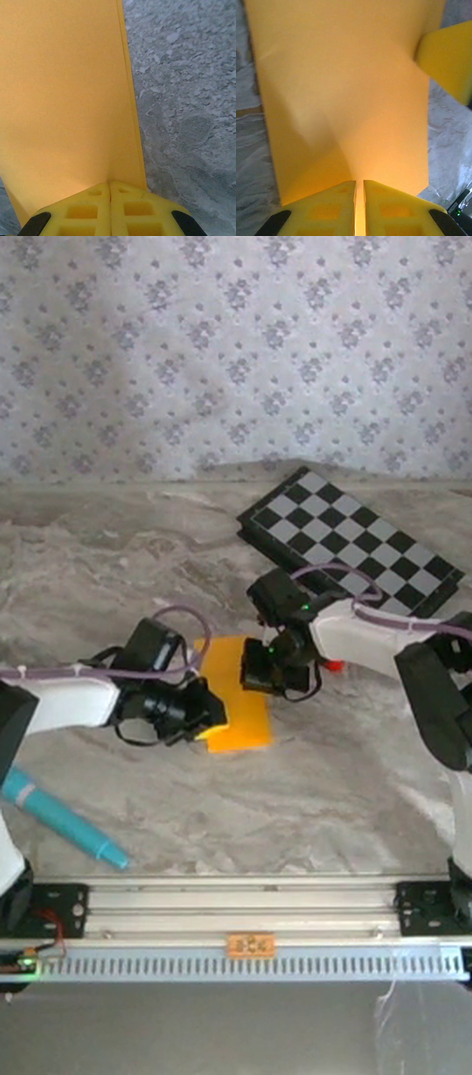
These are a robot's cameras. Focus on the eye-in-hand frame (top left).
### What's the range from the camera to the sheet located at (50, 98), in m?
0.085 meters

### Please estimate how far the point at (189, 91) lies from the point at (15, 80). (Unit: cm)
7.7 centimeters

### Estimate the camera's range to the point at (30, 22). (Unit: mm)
76 millimeters

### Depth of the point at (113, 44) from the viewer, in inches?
2.7 inches

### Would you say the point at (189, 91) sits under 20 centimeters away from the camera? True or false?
true

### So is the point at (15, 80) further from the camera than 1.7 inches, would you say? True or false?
true

